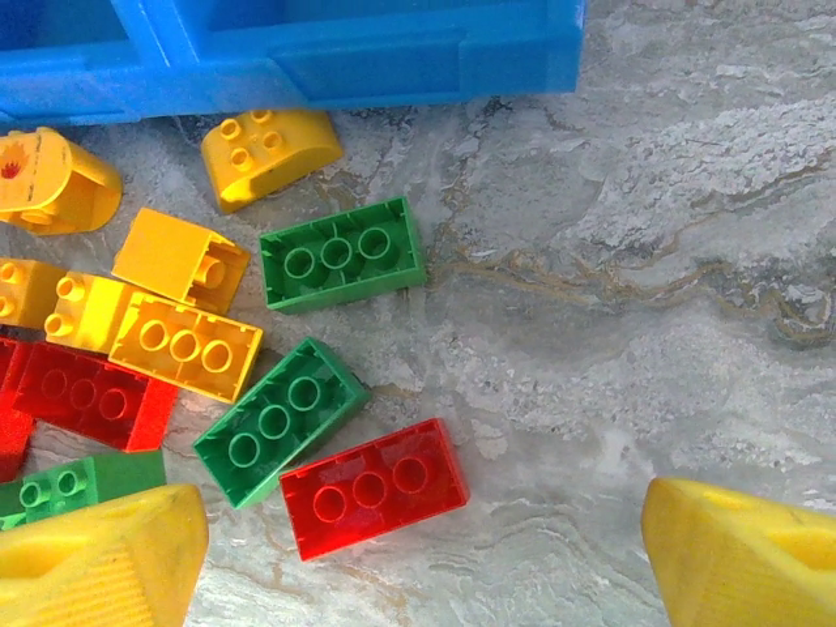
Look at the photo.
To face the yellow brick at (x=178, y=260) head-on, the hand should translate 9.9 cm to the left and 0.4 cm up.
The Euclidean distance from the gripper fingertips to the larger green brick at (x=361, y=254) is 13.2 cm.
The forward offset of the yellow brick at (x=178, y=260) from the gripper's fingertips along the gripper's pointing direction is 12.7 cm.
